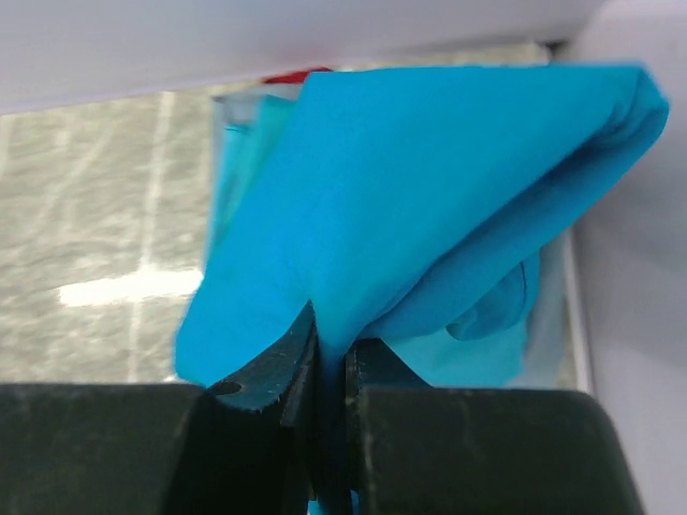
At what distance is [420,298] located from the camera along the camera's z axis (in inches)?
5.01

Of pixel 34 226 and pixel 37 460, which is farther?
pixel 34 226

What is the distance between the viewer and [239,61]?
0.34m

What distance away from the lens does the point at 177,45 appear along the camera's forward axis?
30.9 cm

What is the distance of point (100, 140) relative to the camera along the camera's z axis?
14.80 inches

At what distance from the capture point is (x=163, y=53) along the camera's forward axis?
31.8cm

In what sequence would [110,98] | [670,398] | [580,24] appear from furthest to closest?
[110,98] → [580,24] → [670,398]

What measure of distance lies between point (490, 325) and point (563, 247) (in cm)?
18.3

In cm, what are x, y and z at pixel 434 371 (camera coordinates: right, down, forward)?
(5.4, 7.7, 27.8)

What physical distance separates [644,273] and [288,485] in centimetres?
30.9

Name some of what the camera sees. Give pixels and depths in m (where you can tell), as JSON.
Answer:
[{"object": "teal shirt", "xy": [451, 173]}, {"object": "red shirt", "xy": [292, 78], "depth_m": 0.366}]

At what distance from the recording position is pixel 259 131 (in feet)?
0.98

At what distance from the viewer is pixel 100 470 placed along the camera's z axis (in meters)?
0.03

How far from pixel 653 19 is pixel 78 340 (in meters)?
0.51

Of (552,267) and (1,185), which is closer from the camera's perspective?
(552,267)

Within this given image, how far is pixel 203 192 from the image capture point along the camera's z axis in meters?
0.37

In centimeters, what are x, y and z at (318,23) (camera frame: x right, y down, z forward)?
(-2.4, -16.6, 30.0)

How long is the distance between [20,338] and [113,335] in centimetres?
8.7
